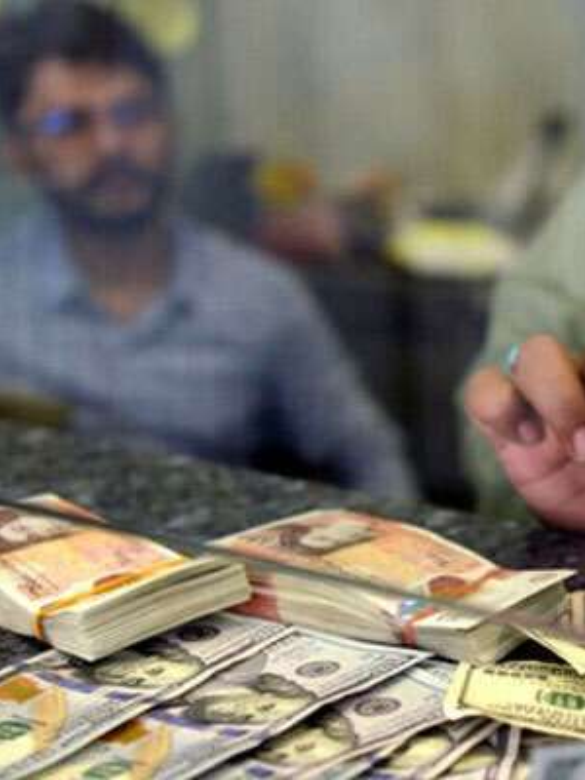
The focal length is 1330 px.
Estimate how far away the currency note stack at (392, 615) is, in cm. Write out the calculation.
Opposite edges: (221, 540), (554, 616)
Real size: about 20.4 cm
Size in the image = sqrt((554 - 221)^2 + (616 - 540)^2) = 342 px
Depth = focal length * real size / size in the image = 1330 * 20.4 / 342 = 79.3 cm
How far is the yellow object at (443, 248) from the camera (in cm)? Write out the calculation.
Opposite edges: (387, 244), (516, 253)
Real size: about 25.6 cm
Size in the image = sqrt((516 - 387)^2 + (253 - 244)^2) = 129 px
Depth = focal length * real size / size in the image = 1330 * 25.6 / 129 = 263.9 cm
